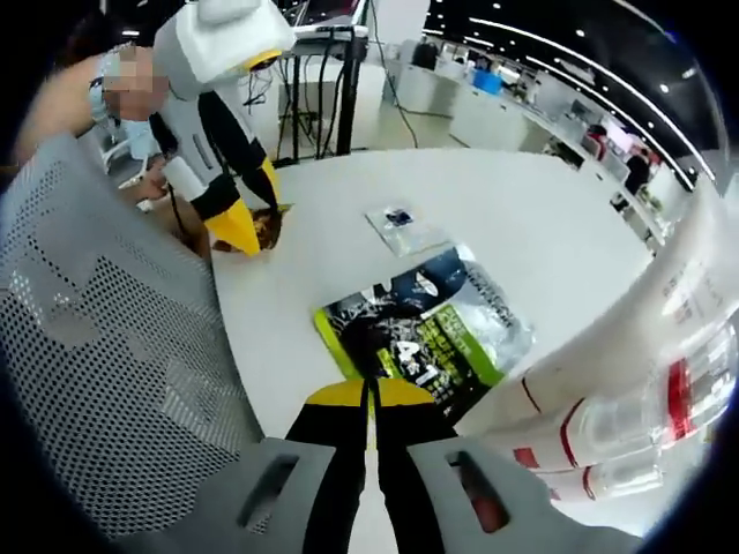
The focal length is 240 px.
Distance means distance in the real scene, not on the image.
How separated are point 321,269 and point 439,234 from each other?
125 millimetres

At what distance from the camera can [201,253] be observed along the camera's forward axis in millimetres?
188

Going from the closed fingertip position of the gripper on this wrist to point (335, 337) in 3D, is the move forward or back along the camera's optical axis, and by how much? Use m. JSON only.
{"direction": "forward", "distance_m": 0.033}

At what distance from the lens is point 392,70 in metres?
2.612

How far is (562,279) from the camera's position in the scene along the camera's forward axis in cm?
23.6

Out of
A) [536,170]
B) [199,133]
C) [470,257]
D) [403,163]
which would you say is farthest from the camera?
[536,170]

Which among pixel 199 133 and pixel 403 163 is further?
pixel 403 163

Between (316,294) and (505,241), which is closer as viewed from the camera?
(316,294)

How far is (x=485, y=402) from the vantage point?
141 mm

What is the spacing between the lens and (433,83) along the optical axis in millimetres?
2447

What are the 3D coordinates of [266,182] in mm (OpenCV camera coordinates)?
(-96, -82, 196)

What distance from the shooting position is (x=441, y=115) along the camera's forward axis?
294.9cm

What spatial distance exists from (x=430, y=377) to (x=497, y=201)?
280 mm

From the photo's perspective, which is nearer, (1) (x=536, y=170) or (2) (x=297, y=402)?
(2) (x=297, y=402)

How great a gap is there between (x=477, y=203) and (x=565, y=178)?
0.541m

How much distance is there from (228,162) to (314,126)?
1.830 m

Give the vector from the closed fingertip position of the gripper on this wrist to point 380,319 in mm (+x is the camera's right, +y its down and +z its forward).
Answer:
(-5, -23, 45)

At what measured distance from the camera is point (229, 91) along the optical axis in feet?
0.415

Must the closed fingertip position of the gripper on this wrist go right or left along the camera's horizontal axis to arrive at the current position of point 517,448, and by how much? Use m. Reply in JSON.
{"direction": "right", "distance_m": 0.063}

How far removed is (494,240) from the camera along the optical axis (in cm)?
25.4

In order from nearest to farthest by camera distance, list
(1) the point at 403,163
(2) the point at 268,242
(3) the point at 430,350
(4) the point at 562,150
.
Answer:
(3) the point at 430,350 → (2) the point at 268,242 → (1) the point at 403,163 → (4) the point at 562,150

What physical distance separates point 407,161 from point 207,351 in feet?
1.130

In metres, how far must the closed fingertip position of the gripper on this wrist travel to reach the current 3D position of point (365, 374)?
0.028

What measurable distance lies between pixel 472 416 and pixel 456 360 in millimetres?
43

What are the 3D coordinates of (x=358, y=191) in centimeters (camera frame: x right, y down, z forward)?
(-1.5, -9.4, 26.9)

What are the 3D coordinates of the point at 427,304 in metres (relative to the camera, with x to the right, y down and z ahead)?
(0.043, 0.024, 0.184)

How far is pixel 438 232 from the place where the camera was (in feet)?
0.801
